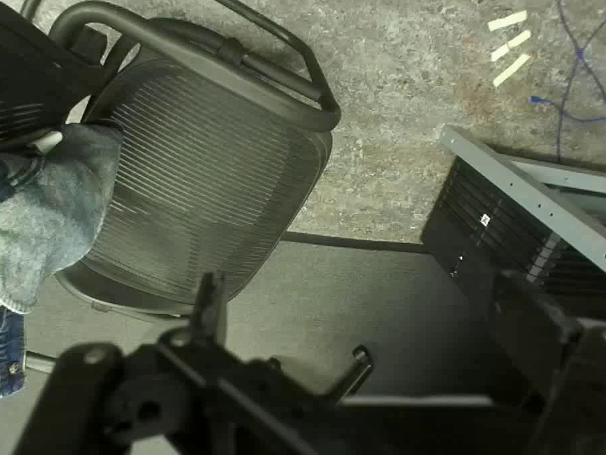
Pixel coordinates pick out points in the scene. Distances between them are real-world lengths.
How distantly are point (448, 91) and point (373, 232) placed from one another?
488 mm

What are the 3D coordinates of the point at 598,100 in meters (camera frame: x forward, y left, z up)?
(1.549, -0.879, 0.379)

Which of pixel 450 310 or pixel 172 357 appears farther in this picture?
pixel 450 310

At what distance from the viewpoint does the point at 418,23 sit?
1301 mm

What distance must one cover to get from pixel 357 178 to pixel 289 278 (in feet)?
1.345

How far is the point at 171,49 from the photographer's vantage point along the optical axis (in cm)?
63.8

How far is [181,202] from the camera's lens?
960 mm

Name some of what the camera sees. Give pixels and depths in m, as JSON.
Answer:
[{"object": "chair", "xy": [206, 164], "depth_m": 0.931}, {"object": "desk leg", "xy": [554, 212], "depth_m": 1.050}]

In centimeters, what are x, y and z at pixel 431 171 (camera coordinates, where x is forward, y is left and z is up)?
(155.0, -39.2, 17.1)

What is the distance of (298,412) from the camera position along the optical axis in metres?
0.085

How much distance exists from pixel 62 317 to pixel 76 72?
47.84 inches

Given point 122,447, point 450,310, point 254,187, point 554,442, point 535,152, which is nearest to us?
point 554,442

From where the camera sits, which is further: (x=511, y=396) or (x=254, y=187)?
(x=511, y=396)

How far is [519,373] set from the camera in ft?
7.078

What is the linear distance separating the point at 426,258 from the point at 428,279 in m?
0.094

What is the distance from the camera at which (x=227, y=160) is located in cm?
93.4

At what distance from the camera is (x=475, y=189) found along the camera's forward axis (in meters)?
1.422

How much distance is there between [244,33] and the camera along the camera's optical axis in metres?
1.210
